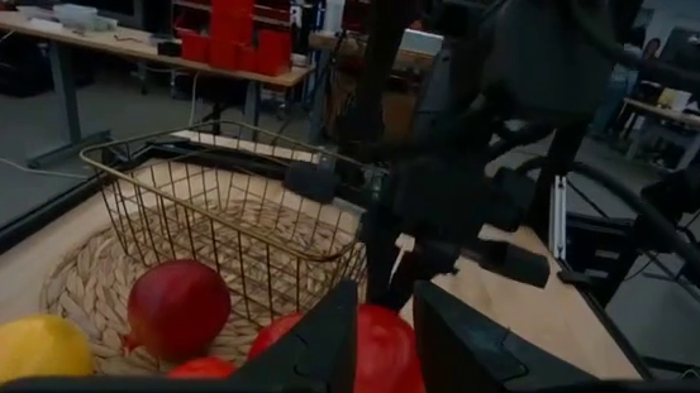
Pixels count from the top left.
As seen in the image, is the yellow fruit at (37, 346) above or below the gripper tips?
Below
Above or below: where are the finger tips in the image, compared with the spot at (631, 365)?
Above
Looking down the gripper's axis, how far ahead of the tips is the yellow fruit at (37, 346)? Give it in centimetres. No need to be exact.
13 cm
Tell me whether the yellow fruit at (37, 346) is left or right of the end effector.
Left
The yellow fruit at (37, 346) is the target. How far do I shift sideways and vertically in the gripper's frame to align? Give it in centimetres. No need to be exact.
Left 22 cm, then down 11 cm
